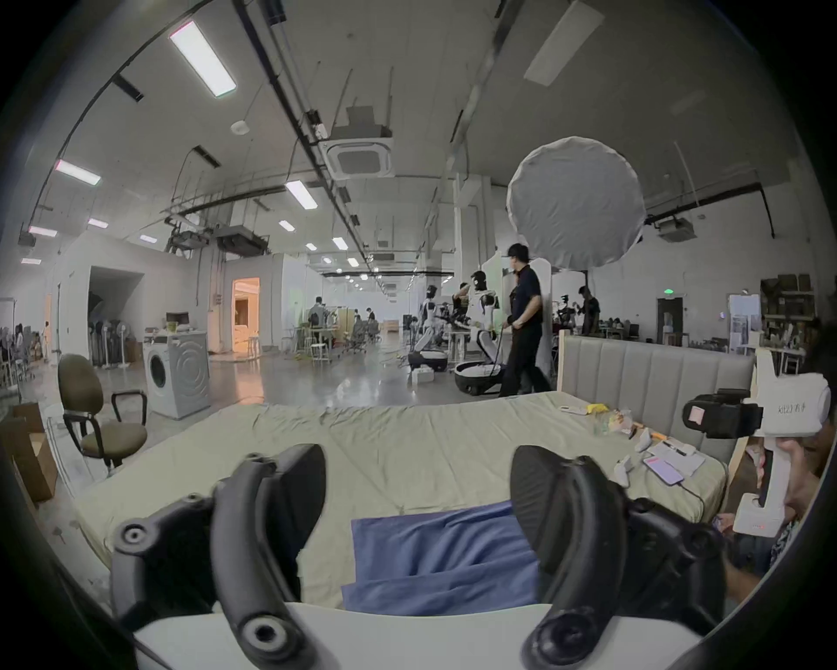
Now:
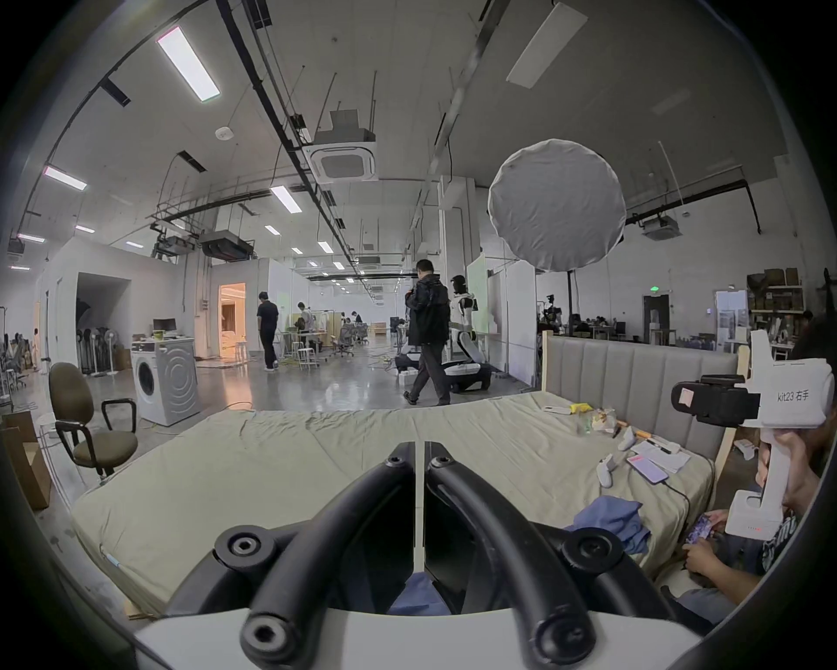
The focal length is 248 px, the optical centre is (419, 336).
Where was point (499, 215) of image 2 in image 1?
[519, 212]
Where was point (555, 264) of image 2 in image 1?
[573, 263]
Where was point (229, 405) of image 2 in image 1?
[241, 399]
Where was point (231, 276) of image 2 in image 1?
[245, 271]
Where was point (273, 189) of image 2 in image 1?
[289, 184]
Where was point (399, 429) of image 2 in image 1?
[415, 425]
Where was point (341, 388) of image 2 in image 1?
[353, 385]
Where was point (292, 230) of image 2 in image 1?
[307, 226]
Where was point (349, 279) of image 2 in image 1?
[363, 276]
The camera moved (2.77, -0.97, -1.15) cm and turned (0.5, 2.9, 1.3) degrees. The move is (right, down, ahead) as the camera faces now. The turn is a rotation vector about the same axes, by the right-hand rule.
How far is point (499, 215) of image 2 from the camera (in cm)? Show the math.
Same point in image 1: (519, 212)
Lens distortion: too large to triangulate
Depth by eye ≈ 135.1 cm
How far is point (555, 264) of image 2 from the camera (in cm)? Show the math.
Same point in image 1: (573, 263)
Lens distortion: too large to triangulate
Depth by eye ≈ 141.2 cm
